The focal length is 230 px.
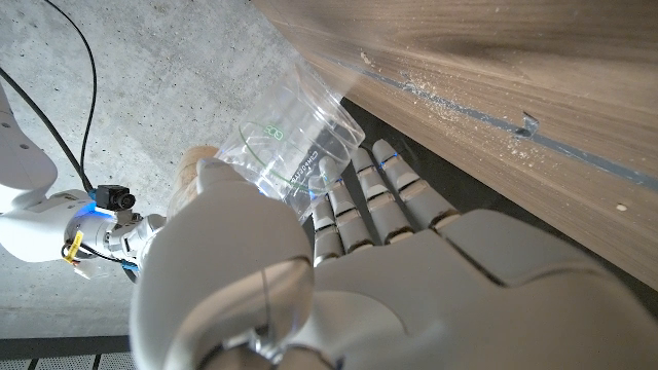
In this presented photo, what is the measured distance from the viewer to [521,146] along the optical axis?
250 mm

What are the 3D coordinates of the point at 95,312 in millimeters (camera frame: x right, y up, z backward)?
(-1056, -518, -1056)

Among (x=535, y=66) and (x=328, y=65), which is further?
(x=328, y=65)

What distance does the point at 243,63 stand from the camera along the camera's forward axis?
0.789 meters

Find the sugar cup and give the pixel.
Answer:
(187, 170)

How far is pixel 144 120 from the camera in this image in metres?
0.755

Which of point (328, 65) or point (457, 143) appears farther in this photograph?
point (328, 65)

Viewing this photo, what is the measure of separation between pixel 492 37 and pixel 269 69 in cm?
80.3

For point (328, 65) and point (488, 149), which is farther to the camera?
point (328, 65)

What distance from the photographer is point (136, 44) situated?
65.8cm

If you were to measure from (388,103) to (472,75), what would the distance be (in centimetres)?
30.6

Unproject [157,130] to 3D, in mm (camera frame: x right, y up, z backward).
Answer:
(-570, 192, -785)

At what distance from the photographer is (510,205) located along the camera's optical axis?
434 mm

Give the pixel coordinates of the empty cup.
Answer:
(299,154)

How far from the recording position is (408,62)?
0.926 ft

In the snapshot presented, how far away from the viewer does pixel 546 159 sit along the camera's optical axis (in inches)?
9.28

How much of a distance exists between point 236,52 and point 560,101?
843 mm

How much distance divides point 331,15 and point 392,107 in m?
0.230

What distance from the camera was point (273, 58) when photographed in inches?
32.24
